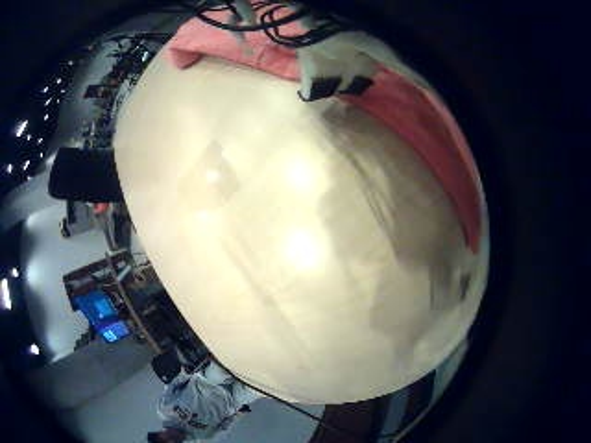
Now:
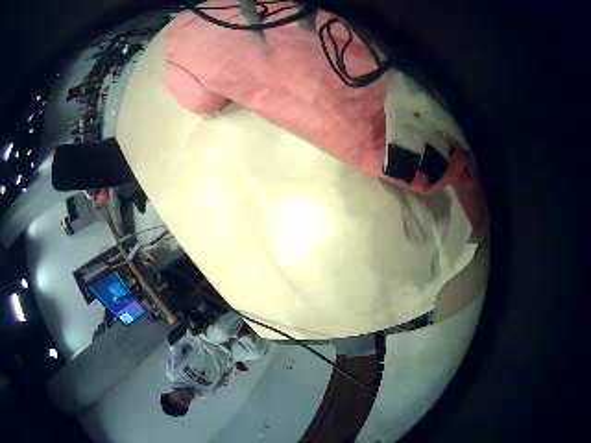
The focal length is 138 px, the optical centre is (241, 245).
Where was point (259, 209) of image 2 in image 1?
[273, 293]
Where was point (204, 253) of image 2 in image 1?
[194, 312]
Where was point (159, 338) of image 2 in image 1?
[143, 362]
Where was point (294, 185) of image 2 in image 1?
[332, 276]
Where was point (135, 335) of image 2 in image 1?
[118, 353]
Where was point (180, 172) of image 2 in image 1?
[169, 215]
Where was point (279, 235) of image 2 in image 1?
[296, 326]
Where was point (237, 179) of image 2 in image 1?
[244, 248]
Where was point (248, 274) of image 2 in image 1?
[247, 348]
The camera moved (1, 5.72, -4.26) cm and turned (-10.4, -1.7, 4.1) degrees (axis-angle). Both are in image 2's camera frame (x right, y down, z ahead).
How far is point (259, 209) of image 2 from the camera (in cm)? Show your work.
Match in image 1: (273, 293)
Lens distortion: small
With the camera's turn undone = (273, 293) rotated by (10.4, 1.7, -4.1) degrees = (278, 264)
Parallax in y = 264 - 209 = 55 px
Pixels from centre = 264 - 245 = 19 px
Depth = (focal length * move down - pixels from centre * move ahead) / parallax = (138 * 5.72 - 19 * (-4.26)) / 55 = (789.36 - (-80.94)) / 55 = 870.3 / 55 = 15.8 cm
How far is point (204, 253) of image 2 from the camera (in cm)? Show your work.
Match in image 1: (194, 312)
Lens distortion: too large to triangulate
Depth by eye: about 25.9 cm
